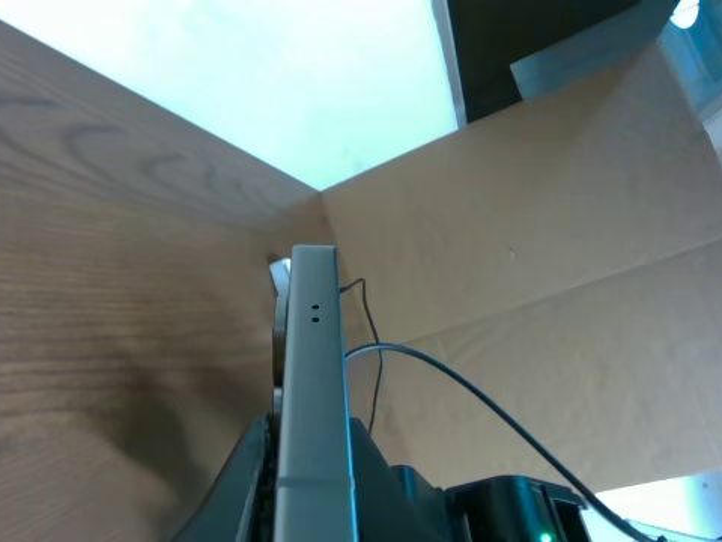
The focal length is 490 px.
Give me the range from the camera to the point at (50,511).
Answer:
296 millimeters.
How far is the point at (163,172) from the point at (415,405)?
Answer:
765 millimeters.
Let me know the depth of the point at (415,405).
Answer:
1101 millimeters.
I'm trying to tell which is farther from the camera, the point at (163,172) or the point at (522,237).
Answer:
The point at (522,237).
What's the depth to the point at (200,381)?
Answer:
497 millimeters.
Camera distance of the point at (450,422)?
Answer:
1076 millimeters.
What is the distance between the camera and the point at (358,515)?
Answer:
62 millimeters.
